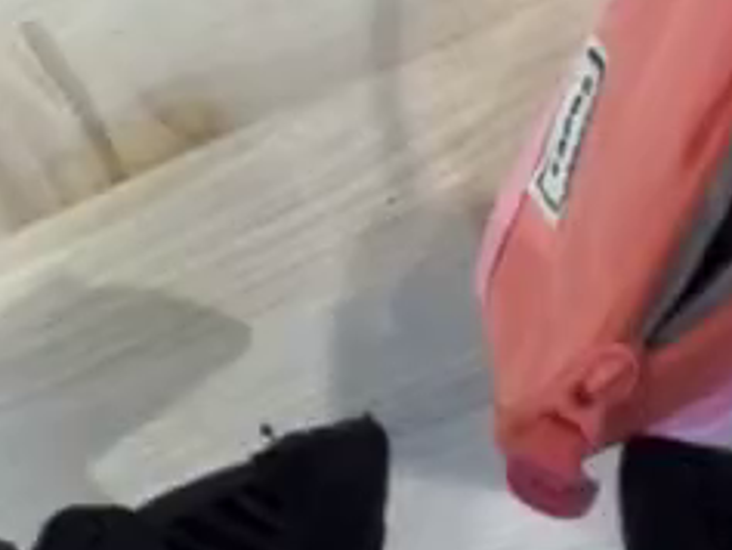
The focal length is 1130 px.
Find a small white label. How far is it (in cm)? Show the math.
Location: (588, 75)
Edge pixels: (543, 208), (598, 41)
Apparent span = √((598 − 543)² + (208 − 41)²) = 176 px
Real span ≈ 3.6 cm
Depth = focal length × real span / apparent span = 1130 × 3.6 / 176 = 23.1 cm
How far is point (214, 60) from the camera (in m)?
0.281
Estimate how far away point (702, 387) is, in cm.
18.6
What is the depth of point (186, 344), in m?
0.311
